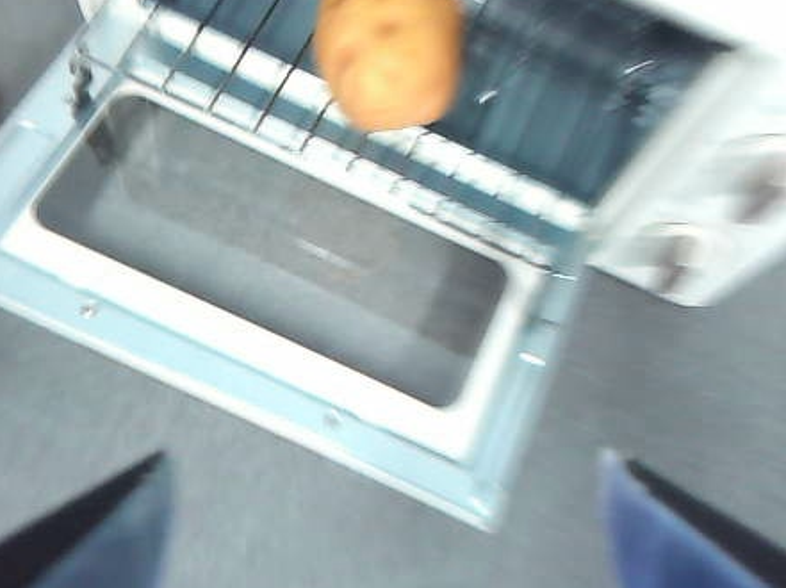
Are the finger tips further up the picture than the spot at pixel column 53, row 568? yes
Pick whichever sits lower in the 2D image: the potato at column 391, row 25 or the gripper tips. the gripper tips
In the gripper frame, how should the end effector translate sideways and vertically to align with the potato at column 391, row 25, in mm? left: 4 millimeters, up: 64 millimeters
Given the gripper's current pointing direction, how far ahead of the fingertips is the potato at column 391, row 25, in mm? ~228 millimeters
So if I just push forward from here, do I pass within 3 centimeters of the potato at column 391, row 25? no
